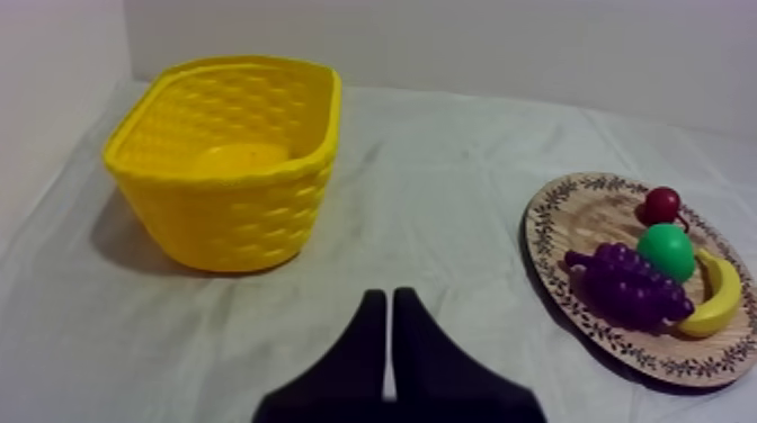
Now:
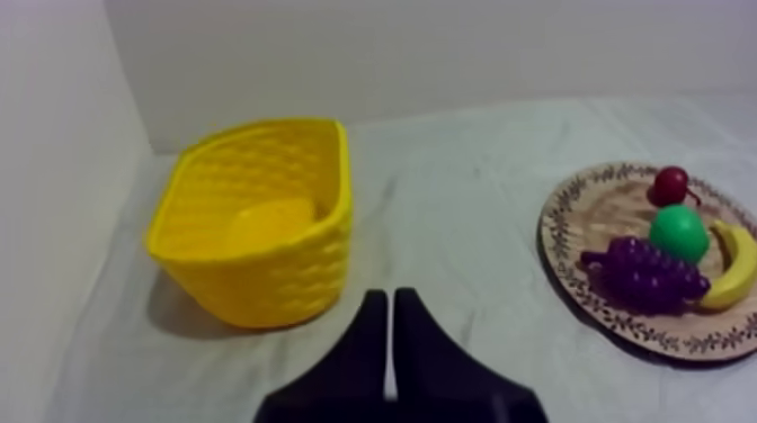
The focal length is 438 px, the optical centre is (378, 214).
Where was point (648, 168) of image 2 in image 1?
[639, 186]
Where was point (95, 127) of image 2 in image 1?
[79, 36]
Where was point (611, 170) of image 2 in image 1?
[603, 180]
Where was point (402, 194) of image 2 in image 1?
[384, 161]
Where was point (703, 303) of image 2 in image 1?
[683, 327]
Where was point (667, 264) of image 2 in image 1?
[656, 278]
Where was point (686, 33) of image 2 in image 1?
[695, 68]
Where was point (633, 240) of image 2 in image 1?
[624, 247]
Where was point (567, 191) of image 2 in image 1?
[556, 191]
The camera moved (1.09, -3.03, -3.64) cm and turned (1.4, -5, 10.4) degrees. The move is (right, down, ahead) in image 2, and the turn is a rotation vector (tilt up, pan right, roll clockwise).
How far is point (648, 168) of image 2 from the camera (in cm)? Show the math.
In image 1: (639, 186)
Lens distortion: too large to triangulate
Estimated depth ≈ 53.4 cm
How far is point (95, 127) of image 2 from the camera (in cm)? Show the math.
In image 1: (79, 36)
Lens distortion: too large to triangulate
Estimated depth ≈ 52.2 cm
